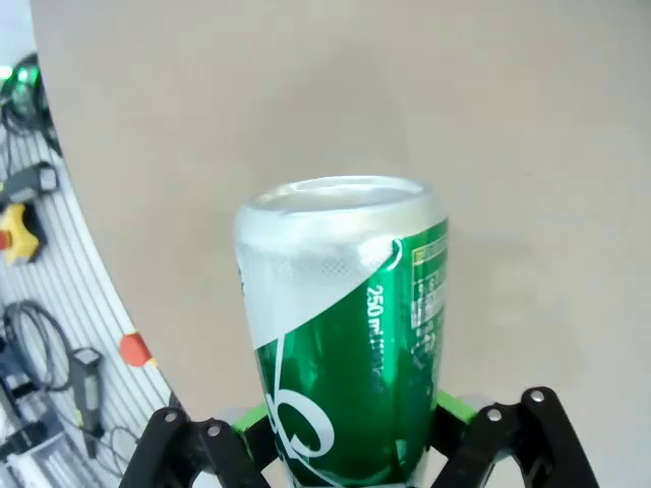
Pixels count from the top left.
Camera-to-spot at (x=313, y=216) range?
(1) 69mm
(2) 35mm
1
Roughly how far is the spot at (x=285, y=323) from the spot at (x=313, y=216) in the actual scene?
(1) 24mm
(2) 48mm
1
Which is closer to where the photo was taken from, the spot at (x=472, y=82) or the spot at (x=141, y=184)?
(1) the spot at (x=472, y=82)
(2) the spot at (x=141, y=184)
1
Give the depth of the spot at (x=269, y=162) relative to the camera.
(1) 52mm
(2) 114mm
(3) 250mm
3
